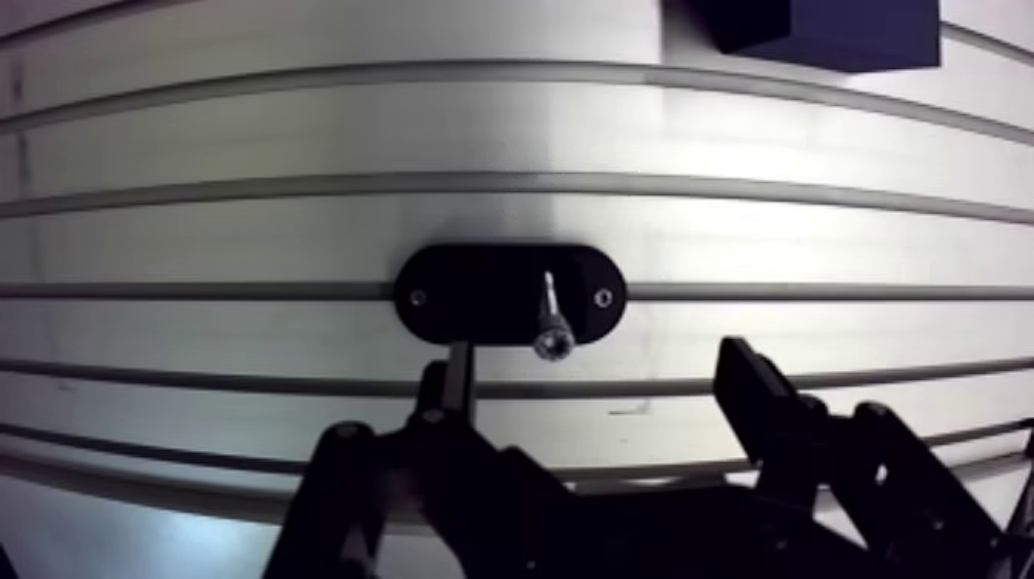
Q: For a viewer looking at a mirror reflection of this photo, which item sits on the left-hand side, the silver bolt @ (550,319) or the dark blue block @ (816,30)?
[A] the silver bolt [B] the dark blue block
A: [B] the dark blue block
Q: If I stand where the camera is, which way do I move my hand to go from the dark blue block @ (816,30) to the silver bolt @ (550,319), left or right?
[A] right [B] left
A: [B] left
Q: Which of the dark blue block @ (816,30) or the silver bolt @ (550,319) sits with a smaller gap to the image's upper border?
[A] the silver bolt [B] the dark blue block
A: [B] the dark blue block
